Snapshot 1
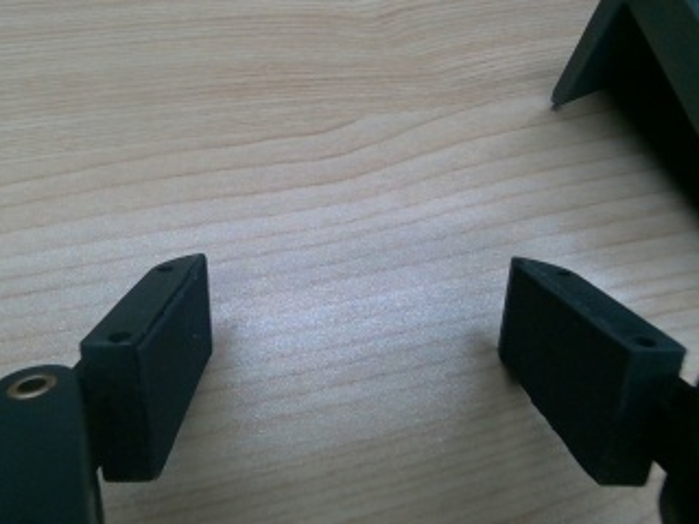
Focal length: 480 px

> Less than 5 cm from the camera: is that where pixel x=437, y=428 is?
No
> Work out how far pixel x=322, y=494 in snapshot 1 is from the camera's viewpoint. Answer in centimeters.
9.4 cm
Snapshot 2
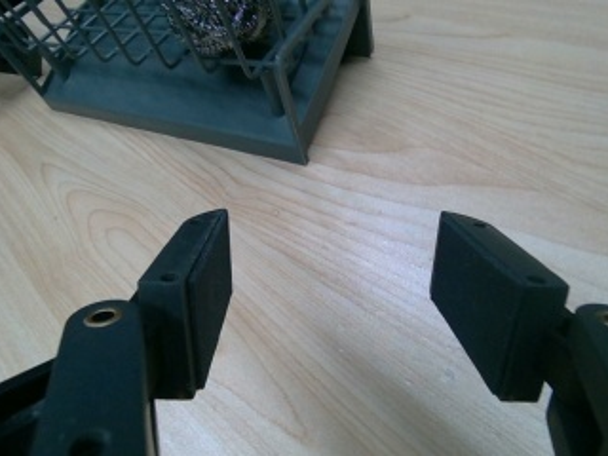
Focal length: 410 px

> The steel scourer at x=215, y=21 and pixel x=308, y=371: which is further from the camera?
The steel scourer at x=215, y=21
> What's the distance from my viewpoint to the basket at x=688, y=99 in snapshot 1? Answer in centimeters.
11.6 cm
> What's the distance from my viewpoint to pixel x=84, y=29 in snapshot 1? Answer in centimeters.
15.5 cm
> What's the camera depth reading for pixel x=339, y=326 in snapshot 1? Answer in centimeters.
11.1 cm
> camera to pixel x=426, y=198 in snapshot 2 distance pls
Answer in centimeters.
18.5 cm
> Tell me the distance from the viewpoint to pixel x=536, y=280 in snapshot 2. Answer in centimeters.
7.2 cm
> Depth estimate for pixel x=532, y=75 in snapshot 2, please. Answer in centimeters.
21.1 cm
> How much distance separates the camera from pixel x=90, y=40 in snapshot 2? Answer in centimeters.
29.6 cm
